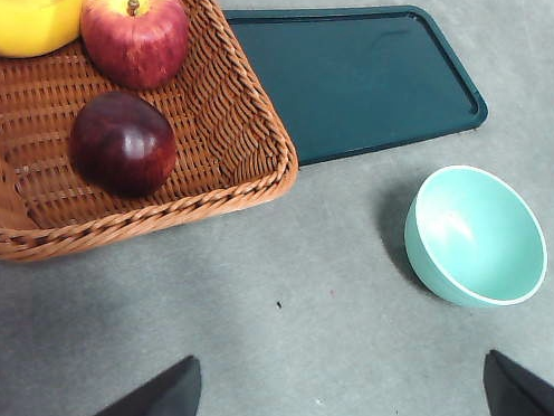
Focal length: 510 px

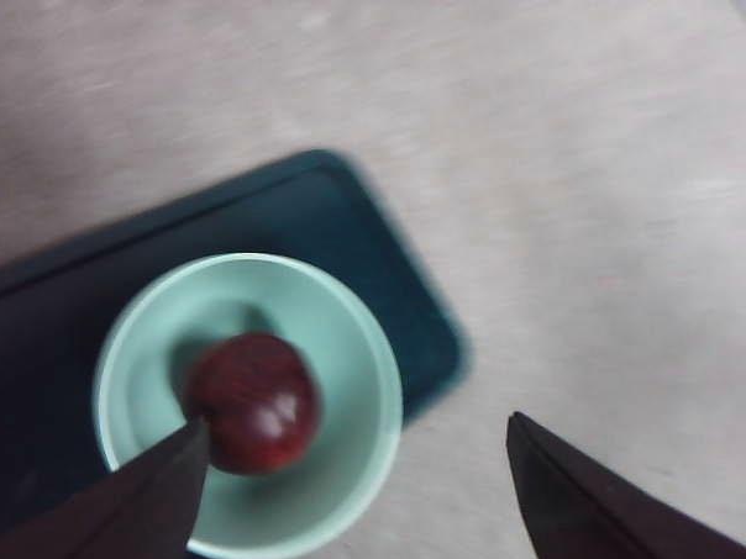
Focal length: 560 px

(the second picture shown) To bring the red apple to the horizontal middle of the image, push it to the right.
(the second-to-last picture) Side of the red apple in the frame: left.
